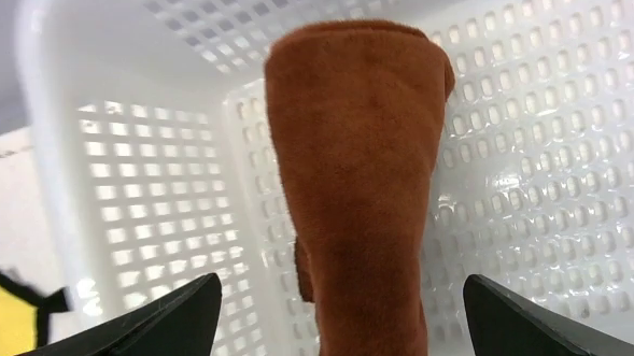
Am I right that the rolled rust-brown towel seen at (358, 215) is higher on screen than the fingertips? Yes.
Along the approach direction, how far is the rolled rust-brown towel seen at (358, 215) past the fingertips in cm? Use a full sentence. The approach-axis offset between the TCP and the rolled rust-brown towel is 3.9 centimetres.
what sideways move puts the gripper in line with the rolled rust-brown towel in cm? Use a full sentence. To line the gripper up with the rolled rust-brown towel, it needs to move 0.7 centimetres to the right.
